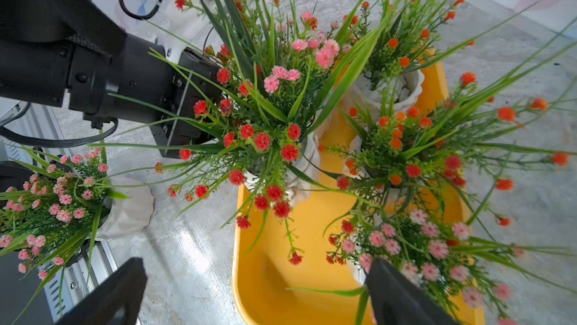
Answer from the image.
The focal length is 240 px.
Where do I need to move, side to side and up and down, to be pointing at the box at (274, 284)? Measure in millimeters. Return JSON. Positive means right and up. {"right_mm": 19, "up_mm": -232}
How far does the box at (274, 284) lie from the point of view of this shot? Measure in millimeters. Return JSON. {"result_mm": 331}
